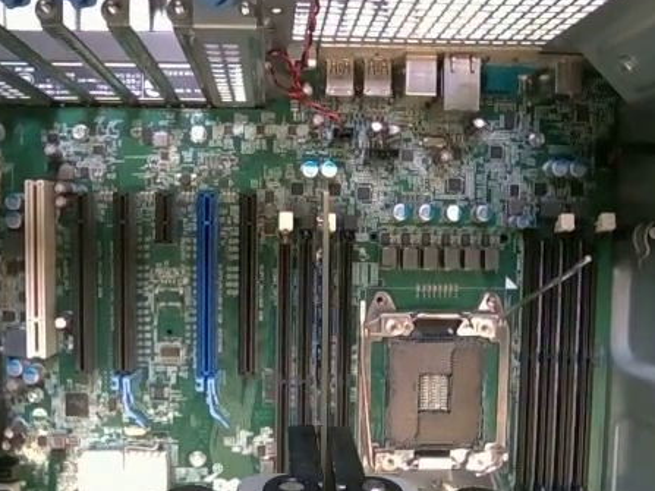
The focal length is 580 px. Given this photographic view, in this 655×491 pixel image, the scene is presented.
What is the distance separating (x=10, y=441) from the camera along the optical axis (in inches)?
10.60

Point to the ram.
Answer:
(326, 308)

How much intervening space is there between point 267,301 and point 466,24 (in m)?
0.153

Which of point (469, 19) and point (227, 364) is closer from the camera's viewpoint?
point (469, 19)

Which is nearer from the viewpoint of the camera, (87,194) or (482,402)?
(87,194)

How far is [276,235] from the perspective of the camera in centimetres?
29.0

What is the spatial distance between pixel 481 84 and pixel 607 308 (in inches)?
5.19

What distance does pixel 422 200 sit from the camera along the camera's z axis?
29.7 centimetres

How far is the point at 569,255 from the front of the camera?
30.0cm

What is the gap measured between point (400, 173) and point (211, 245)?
0.331 feet

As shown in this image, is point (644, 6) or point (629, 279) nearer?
point (644, 6)

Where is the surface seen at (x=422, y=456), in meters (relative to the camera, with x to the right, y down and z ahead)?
(0.048, 0.108, 0.295)

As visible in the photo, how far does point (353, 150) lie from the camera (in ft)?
0.961

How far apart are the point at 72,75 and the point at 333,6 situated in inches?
4.32

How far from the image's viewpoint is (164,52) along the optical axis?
20.4cm

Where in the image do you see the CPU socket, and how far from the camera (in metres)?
[434,386], 0.297 metres

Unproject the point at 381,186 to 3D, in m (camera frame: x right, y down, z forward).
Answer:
(0.027, -0.029, 0.295)

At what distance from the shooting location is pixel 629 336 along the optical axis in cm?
29.8

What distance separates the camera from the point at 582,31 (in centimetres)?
24.1
